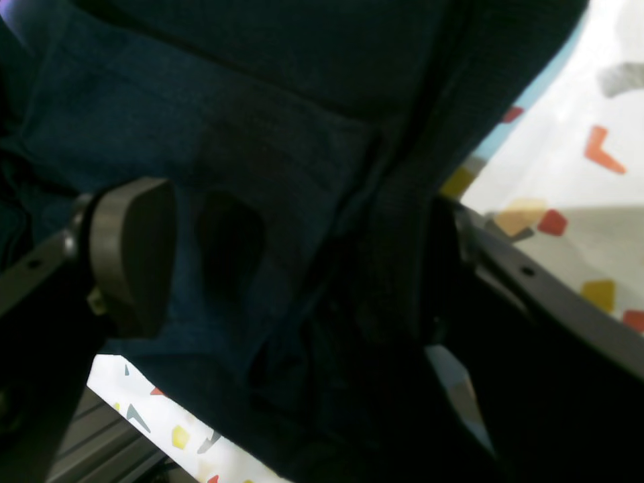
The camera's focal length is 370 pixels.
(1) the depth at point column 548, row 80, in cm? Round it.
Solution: 8
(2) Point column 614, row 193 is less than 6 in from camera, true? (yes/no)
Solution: yes
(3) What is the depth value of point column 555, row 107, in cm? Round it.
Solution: 9
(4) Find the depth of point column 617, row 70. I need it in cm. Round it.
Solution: 8
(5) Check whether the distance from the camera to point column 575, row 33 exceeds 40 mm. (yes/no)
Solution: yes
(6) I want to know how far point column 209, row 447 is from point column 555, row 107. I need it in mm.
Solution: 202
